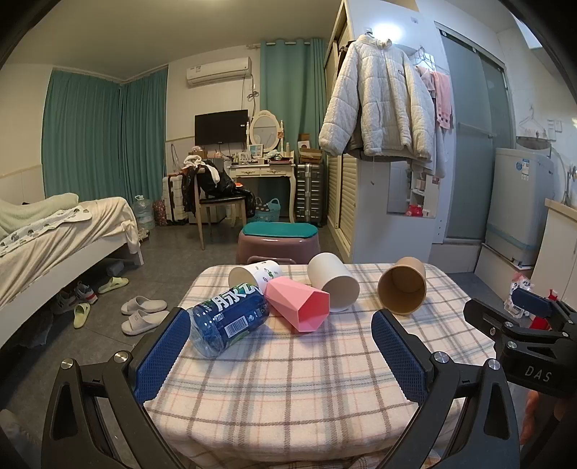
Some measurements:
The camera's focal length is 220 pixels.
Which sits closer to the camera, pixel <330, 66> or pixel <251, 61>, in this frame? pixel <330, 66>
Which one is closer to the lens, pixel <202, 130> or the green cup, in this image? No green cup in view, so I can't say.
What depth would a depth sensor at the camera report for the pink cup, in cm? 29 centimeters
